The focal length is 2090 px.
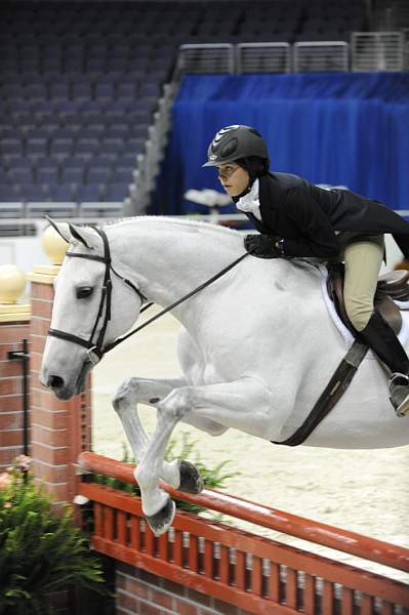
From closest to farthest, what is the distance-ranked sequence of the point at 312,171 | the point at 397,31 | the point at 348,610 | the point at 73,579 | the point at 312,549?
the point at 348,610, the point at 73,579, the point at 312,549, the point at 312,171, the point at 397,31

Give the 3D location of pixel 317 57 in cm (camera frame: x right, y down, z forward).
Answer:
(171, -379, 3170)

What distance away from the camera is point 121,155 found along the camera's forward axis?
29.8 metres

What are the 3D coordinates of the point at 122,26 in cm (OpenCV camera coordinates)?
(-138, -472, 3500)

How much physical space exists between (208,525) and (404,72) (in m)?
23.6

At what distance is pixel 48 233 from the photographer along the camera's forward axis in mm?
7309

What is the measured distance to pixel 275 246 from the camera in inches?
236

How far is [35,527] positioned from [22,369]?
133 cm

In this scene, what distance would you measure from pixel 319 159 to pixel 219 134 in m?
23.3

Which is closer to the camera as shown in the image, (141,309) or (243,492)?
(141,309)

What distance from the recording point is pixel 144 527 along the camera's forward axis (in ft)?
22.0

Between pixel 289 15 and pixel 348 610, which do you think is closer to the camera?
pixel 348 610

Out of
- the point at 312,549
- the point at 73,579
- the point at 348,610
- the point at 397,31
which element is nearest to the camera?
the point at 348,610

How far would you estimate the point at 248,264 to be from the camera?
5996mm

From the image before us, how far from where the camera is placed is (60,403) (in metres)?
7.21

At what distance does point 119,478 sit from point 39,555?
0.36 m

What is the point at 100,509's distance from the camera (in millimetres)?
7117

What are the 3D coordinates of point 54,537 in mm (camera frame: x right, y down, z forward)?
(-485, 745, 6758)

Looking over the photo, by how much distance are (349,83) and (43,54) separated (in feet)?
19.8

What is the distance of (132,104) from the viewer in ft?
102

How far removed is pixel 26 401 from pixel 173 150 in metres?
22.9

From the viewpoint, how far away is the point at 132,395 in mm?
5945
